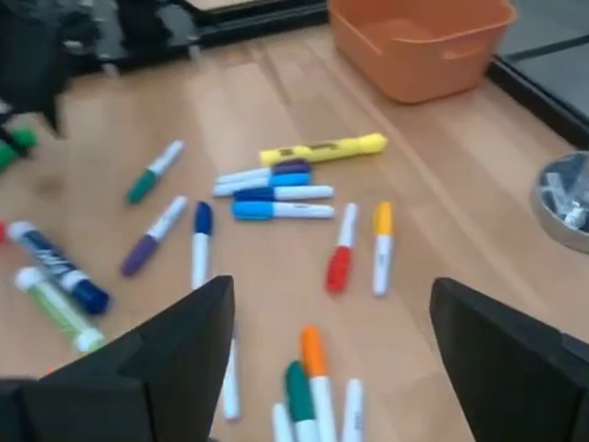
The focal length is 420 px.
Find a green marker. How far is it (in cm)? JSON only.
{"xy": [142, 186], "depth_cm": 38.6}
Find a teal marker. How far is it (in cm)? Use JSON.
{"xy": [300, 402], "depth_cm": 25.7}
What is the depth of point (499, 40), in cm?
42.9
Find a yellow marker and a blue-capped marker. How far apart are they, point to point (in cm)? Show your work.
Yellow marker: at (326, 150), depth: about 40.0 cm
Blue-capped marker: at (251, 211), depth: about 36.1 cm
Gap across the image: about 9.0 cm
Depth gap = 40.0 - 36.1 = 3.9 cm
Straight-line distance = sqrt(gap across the image^2 + depth gap^2) = sqrt(9.0^2 + 3.9^2) = 9.8 cm
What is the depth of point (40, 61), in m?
0.292
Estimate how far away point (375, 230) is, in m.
0.354
